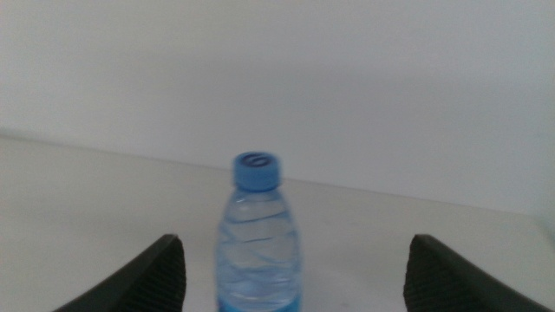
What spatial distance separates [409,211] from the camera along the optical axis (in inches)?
19.96

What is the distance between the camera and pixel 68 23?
0.54 meters

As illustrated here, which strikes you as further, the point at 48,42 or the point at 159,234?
the point at 48,42

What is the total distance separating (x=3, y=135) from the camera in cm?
65.0

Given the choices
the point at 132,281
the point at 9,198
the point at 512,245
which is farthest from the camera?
the point at 9,198

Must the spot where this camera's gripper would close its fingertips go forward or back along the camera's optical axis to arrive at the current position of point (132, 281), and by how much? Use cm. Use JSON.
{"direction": "back", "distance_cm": 3.2}

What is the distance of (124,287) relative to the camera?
84 mm

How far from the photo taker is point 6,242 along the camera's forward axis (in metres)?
0.41

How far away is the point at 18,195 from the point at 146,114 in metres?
0.19

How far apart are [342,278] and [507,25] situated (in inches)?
12.58

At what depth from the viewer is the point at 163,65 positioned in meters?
0.54

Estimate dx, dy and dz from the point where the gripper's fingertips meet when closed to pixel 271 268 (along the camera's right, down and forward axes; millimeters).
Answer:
(-10, 40, 132)

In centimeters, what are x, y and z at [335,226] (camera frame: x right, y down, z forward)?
(6.9, 8.4, 46.9)

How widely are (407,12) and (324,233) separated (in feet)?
0.87

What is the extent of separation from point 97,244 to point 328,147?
304 millimetres

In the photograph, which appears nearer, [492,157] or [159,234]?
[159,234]

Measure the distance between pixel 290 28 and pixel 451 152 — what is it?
25.5cm

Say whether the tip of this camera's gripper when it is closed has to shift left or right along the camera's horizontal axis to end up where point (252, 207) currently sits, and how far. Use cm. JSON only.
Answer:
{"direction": "left", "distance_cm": 2.2}

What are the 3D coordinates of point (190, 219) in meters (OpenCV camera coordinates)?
(-0.104, 0.076, 0.466)

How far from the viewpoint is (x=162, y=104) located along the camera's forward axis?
565 millimetres

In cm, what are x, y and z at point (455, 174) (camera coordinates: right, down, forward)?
(23.1, 2.4, 51.2)

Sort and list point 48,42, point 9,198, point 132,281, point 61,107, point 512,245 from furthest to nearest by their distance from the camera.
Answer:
point 61,107
point 48,42
point 9,198
point 512,245
point 132,281

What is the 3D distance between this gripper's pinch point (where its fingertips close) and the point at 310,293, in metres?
0.27

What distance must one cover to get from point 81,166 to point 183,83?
19.4cm

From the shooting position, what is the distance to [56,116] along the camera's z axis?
621 mm

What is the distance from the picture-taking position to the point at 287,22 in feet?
1.55

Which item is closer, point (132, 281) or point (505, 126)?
point (132, 281)
